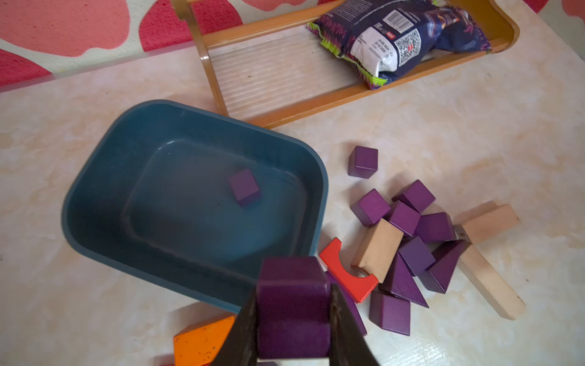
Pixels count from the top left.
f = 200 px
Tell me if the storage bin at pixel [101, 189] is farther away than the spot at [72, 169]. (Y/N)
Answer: N
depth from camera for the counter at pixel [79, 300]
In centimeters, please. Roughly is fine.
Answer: 23 centimeters
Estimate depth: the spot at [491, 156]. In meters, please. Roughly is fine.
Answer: 0.30 meters
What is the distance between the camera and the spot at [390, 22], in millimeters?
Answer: 272 millimeters
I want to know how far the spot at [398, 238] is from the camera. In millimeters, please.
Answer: 228 millimeters
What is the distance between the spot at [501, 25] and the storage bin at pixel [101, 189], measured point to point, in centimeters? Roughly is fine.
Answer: 62 centimeters
